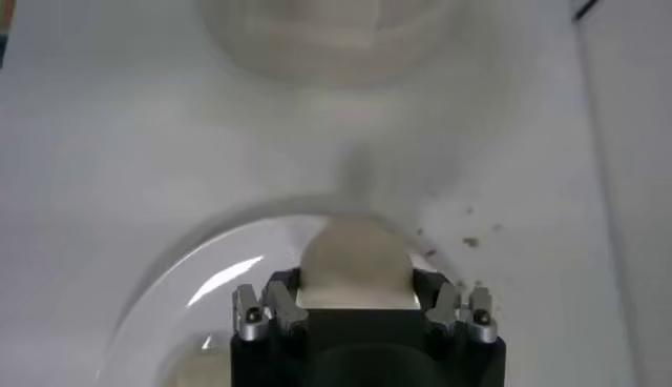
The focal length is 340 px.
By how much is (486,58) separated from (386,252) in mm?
276

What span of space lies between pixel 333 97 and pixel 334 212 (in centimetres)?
12.0

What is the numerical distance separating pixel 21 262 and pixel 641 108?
1.920ft

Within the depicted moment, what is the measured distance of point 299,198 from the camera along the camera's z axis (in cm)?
32.9

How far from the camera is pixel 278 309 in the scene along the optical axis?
15.7cm

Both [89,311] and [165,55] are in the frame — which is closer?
[89,311]

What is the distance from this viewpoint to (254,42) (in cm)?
35.7

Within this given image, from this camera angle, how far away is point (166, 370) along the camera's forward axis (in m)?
0.276

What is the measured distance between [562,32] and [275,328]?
449 millimetres

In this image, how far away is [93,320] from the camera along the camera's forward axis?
0.950 ft

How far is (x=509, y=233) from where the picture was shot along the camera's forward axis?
1.125ft

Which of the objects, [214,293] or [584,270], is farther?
[584,270]

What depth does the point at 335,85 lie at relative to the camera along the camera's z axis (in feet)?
1.168

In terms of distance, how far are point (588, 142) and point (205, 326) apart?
16.81 inches

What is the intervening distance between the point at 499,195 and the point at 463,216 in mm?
46

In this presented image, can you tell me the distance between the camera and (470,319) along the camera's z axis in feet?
0.504

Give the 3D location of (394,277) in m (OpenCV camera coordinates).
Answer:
(0.036, 0.054, 0.226)

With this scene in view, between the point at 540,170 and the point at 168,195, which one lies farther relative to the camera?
the point at 540,170

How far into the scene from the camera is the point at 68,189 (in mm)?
309

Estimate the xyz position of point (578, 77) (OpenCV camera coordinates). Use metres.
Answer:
(0.268, -0.132, 0.384)

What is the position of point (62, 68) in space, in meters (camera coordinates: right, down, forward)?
(-0.270, -0.122, 0.331)
